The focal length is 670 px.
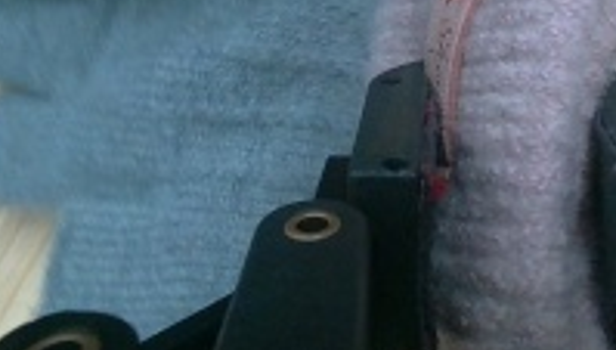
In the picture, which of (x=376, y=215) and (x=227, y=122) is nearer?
(x=376, y=215)

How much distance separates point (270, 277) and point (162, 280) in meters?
0.07

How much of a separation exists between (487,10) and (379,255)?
39 mm

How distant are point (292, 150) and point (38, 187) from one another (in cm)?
6.3

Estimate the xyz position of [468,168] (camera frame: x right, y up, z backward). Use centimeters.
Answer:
(2.1, 0.1, -8.7)

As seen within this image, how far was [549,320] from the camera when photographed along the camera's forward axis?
80mm

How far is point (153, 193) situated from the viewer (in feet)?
0.47

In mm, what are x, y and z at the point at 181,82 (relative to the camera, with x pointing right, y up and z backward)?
(-25, 19, -144)

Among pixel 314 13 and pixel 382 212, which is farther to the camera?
pixel 314 13

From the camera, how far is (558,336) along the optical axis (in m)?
0.08

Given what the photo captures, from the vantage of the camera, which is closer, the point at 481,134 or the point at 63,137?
the point at 481,134

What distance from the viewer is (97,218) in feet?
0.49

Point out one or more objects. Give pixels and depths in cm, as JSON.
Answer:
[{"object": "grey knit glove", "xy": [199, 100], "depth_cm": 14.1}]

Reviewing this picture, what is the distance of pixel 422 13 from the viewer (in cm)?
10.6

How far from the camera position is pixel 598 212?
0.271ft

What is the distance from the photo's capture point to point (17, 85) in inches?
6.37

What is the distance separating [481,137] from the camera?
0.286 feet

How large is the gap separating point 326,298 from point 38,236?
0.14 m
